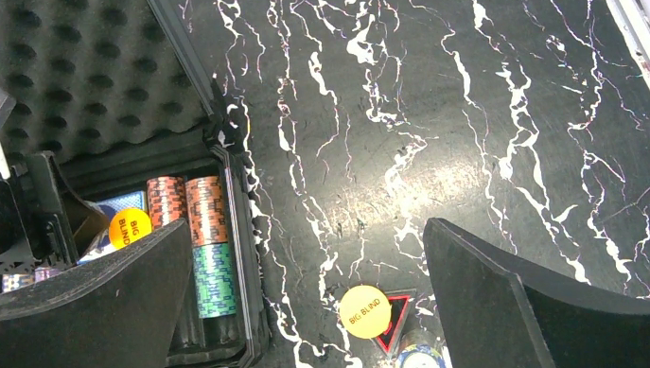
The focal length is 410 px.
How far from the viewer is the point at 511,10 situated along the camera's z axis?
0.415 m

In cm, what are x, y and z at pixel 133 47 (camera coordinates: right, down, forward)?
(-17.3, -12.3, 36.0)

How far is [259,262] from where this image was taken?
43.3 centimetres

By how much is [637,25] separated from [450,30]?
169 mm

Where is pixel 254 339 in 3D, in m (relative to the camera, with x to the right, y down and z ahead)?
(-0.065, 0.143, 0.378)

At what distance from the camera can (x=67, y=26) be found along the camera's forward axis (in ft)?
1.143

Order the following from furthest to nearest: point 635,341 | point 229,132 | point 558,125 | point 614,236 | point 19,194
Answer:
point 229,132 > point 558,125 > point 614,236 > point 19,194 > point 635,341

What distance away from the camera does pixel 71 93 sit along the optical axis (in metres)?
0.393

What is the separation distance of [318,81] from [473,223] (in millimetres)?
218

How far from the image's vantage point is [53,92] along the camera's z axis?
1.287ft

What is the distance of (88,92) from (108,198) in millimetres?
123

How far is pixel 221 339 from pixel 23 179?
23.3cm

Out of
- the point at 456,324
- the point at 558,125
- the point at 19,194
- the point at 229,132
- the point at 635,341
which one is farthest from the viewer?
the point at 229,132

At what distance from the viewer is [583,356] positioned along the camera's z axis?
6.3 centimetres

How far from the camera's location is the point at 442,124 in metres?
0.413

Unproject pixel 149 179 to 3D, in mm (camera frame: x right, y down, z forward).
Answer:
(-188, -5, 432)

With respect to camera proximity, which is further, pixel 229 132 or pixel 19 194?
pixel 229 132

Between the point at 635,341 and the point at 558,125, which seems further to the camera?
the point at 558,125

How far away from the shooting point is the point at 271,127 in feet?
1.488

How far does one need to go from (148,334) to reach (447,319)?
8.6 centimetres

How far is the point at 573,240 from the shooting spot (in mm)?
372

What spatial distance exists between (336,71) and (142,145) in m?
0.222

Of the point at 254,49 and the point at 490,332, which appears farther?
the point at 254,49
